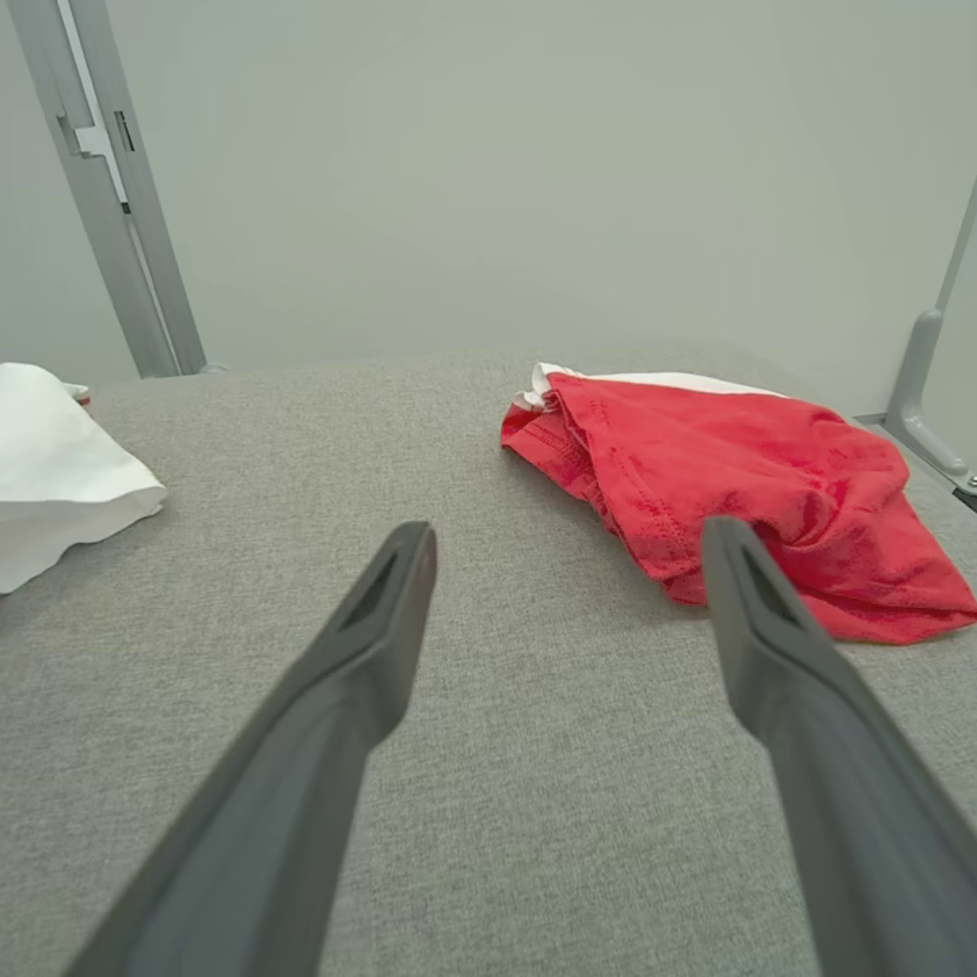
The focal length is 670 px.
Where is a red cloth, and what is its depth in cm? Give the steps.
Position in the image: (673, 456)
Edge pixels: (516, 451), (937, 545)
Apparent size = √((937 - 516)² + (545 - 451)²) = 431 px
Real size ≈ 18.0 cm
Depth = focal length × real size / apparent size = 670 × 18.0 / 431 = 28.0 cm
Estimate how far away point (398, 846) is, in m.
0.190
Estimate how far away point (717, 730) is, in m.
0.221
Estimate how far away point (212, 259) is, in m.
0.708
